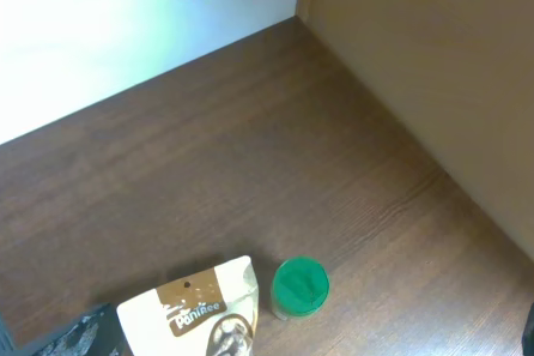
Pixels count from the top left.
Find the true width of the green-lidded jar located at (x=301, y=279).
65 millimeters or so.
